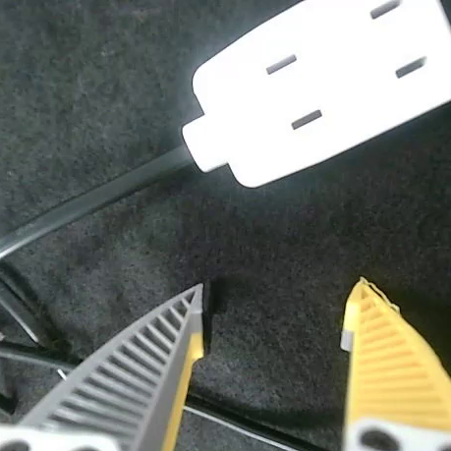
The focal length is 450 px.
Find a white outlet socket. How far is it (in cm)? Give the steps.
Location: (327, 84)
Opposite edges: (186, 141), (446, 18)
Span in the image = sqrt((446 - 186)^2 + (141 - 18)^2) = 288 px
Real span ≈ 5.7 cm
Depth = focal length * real span / span in the image = 450 * 5.7 / 288 = 8.9 cm
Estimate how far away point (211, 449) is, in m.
0.142
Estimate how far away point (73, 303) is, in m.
0.137
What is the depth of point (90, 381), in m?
0.089
